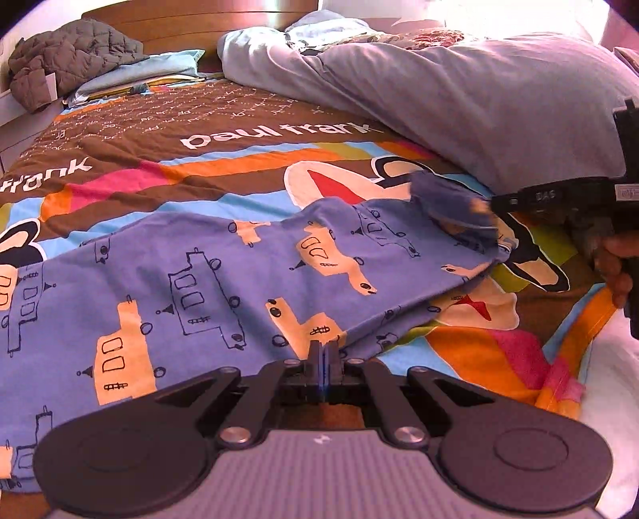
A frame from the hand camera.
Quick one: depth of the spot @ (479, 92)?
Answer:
around 0.355 m
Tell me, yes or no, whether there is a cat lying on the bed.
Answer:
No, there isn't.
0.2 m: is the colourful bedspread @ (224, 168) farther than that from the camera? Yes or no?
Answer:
yes
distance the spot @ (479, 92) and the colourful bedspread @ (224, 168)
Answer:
around 0.410 m
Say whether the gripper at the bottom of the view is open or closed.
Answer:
The gripper's jaws are closed, or nearly so, on a bit of fabric.
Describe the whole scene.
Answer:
A bed with a wooden headboard is covered in a brightly striped sheet with cartoon faces and lettering, and a purple cloth printed with orange and outlined vehicles lies on top. A black gripper reaches in from the bottom, and another black device with a hand beside it comes in from the right. Folded cloths and a large pale greyish-purple bundle of bedding are further back.
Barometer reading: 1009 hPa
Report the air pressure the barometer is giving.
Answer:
1009 hPa
